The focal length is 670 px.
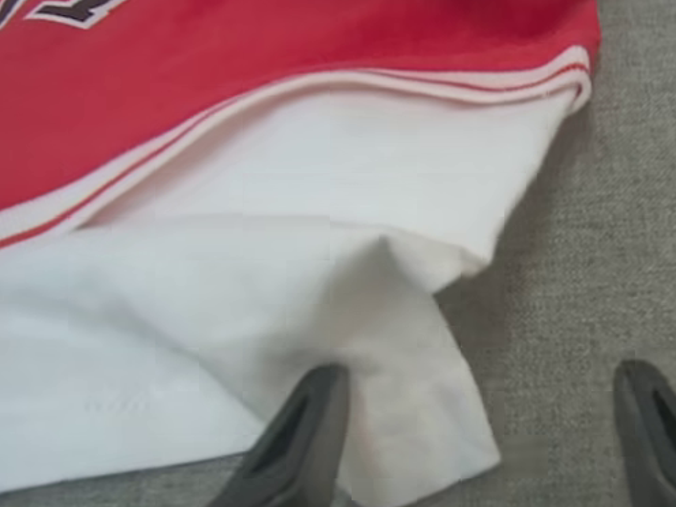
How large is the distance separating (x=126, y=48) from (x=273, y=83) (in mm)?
47

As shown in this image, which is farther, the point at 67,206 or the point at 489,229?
the point at 67,206

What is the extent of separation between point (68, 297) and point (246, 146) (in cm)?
4.5

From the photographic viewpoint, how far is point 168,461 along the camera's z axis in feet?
0.410

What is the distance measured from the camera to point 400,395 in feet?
0.370

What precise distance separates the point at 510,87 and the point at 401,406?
6.8 centimetres

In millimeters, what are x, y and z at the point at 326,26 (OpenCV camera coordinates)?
(-2, -51, 162)

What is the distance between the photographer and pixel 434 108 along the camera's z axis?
14.0cm

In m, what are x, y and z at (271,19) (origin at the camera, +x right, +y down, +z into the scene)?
(-0.014, -0.055, 0.171)

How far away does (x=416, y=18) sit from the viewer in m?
0.155

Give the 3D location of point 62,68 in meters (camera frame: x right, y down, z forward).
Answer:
(-0.064, -0.044, 0.183)

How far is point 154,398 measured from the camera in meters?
0.130

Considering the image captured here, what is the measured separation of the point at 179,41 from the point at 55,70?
3.0 centimetres

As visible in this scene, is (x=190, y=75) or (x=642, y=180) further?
(x=190, y=75)

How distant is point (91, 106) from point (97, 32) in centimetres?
2.5

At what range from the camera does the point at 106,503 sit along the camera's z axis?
4.97 inches

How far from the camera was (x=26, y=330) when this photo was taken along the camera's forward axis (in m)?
0.143

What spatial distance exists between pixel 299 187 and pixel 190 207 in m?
0.024

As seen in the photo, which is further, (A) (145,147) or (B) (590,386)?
(A) (145,147)

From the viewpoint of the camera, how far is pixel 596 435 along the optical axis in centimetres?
10.4

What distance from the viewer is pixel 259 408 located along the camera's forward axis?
0.120 meters
